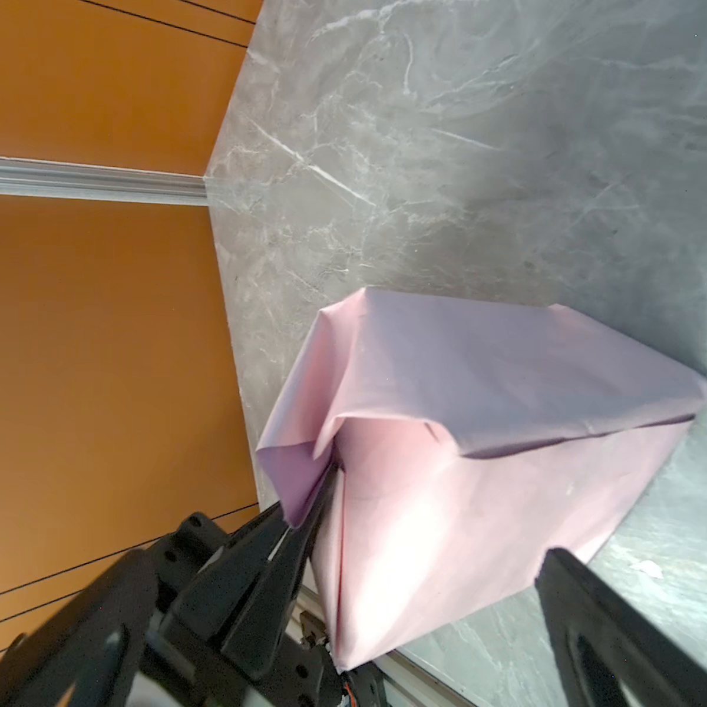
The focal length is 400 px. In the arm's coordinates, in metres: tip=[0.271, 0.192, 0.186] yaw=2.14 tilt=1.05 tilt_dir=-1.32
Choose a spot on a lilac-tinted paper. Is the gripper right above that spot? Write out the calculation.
Lilac-tinted paper: at (505, 420)
Spot straight below the gripper: (518, 484)
Gap right in the picture ≈ -0.002 m
Gap up in the picture ≈ 0.021 m
Picture right, in the arm's axes = (cos(yaw), sin(yaw)) = (cos(2.14), sin(2.14)) = (-0.539, 0.842)
Picture up, in the arm's axes = (-sin(yaw), cos(yaw)) = (-0.842, -0.539)
Move = gap right × picture right + gap up × picture up = -0.002 × (-0.539, 0.842) + 0.021 × (-0.842, -0.539) = (-0.017, -0.013) m
Goal = tip + move = (0.271, 0.192) + (-0.017, -0.013) = (0.254, 0.179) m
Length of the move = √((-0.017)² + (-0.013)²) = 0.021 m
Lined up (within 0.02 m)? 0.021 ≥ 0.02, so no
